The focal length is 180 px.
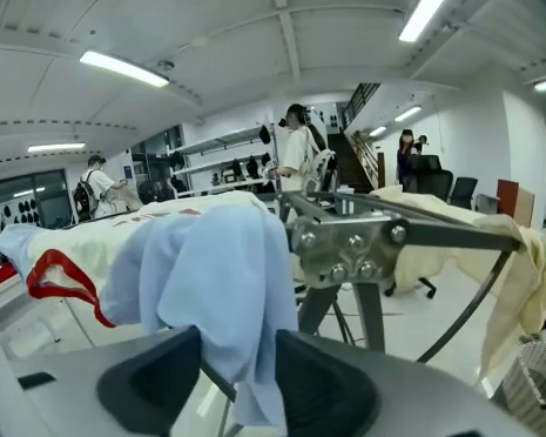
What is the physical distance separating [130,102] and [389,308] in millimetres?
4550

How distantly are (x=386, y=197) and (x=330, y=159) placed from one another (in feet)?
2.842

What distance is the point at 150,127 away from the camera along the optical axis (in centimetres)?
348.0

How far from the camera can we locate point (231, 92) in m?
3.024

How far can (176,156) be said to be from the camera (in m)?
2.953

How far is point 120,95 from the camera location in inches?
78.65

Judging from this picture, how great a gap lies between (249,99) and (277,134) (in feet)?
2.939

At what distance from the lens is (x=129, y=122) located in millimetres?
2969

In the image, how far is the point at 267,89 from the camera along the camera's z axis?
292.8 cm

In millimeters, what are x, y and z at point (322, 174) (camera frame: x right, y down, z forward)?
(361, -322, 1295)

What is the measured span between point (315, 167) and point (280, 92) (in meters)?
2.448

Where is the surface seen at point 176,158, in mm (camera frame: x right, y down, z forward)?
(-1755, -1188, 2961)

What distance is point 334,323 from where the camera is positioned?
1081 millimetres

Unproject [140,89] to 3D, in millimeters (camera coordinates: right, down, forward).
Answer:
(-2031, -2216, 2108)

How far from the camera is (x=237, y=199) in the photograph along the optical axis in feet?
1.602

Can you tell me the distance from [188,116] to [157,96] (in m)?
0.851

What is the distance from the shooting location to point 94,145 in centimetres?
307.9

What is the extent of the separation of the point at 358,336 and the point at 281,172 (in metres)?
1.291
